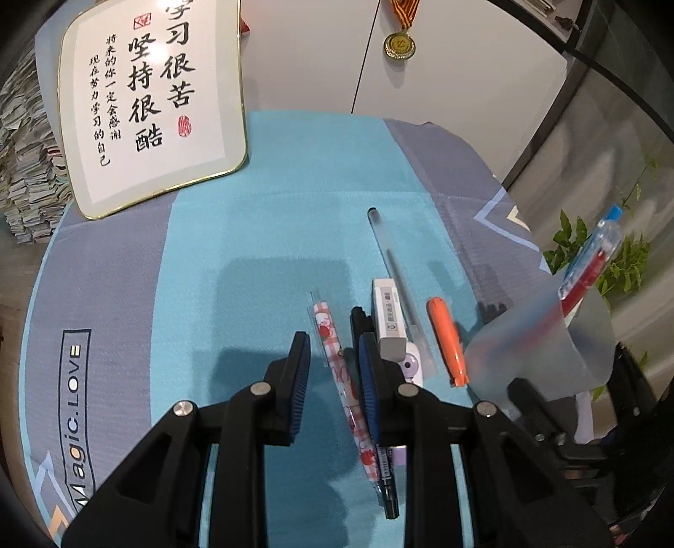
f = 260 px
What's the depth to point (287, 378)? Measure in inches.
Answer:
It's roughly 3.4in from the lens.
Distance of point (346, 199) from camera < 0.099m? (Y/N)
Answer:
N
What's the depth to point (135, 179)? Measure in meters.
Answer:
Somewhere near 0.171m.
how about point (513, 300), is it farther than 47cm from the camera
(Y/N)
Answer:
N
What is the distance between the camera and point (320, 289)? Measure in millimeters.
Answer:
It's 177mm away.
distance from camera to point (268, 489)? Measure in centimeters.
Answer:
Point (268, 489) sits about 10.5cm away.
